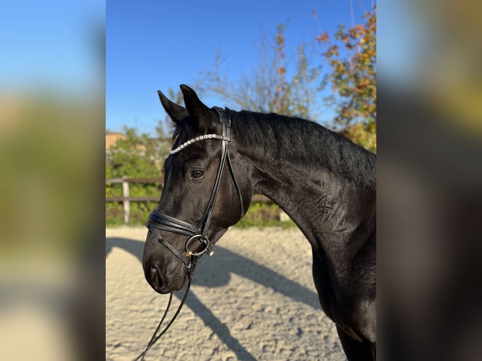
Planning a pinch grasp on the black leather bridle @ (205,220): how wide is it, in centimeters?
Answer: The black leather bridle @ (205,220) has a width of 28.7 cm.
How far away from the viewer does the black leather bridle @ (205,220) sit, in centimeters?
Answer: Relative to the camera, the black leather bridle @ (205,220) sits at a depth of 125.9 cm.
